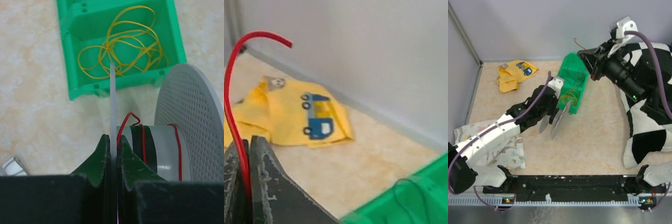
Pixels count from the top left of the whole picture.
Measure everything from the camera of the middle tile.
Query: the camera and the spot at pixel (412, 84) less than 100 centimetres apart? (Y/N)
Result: Y
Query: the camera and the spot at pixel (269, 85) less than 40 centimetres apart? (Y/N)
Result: N
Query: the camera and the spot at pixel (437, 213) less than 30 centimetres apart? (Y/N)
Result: N
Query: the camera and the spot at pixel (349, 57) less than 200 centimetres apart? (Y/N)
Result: Y
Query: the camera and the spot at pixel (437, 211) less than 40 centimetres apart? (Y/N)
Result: N
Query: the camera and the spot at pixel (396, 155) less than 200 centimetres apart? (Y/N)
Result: Y
